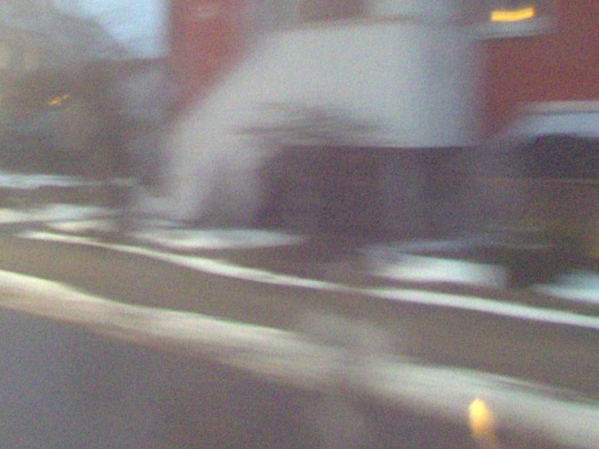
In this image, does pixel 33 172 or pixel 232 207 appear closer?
pixel 232 207

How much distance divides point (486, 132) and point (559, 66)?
1.05m

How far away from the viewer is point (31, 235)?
1021 centimetres

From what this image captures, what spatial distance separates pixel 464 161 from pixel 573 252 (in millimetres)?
3365

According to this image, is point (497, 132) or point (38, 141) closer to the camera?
point (497, 132)

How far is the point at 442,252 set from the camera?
8134 millimetres

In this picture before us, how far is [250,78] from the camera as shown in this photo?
984 cm

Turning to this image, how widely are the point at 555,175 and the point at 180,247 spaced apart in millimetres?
3819

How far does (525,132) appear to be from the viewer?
352 inches

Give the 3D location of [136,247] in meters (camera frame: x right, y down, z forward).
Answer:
(-1.82, 0.25, 9.35)

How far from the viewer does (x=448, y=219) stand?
10.2 metres

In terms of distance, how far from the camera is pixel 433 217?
10.3 m

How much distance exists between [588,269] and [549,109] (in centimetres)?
318

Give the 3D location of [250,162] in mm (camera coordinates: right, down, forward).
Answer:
(-584, -705, 9958)

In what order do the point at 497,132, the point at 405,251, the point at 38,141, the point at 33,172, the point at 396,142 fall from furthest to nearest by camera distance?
the point at 33,172
the point at 38,141
the point at 497,132
the point at 396,142
the point at 405,251

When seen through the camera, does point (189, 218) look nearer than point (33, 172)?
Yes

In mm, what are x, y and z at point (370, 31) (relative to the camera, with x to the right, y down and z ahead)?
(741, -1981, 8897)

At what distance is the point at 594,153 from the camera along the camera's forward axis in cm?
909

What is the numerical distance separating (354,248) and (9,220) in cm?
544

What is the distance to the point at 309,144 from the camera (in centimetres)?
843

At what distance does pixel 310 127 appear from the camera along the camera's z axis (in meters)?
8.80

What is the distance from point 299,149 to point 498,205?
2.65 metres

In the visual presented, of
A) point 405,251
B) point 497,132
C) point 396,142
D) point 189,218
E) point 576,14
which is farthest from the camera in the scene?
point 189,218
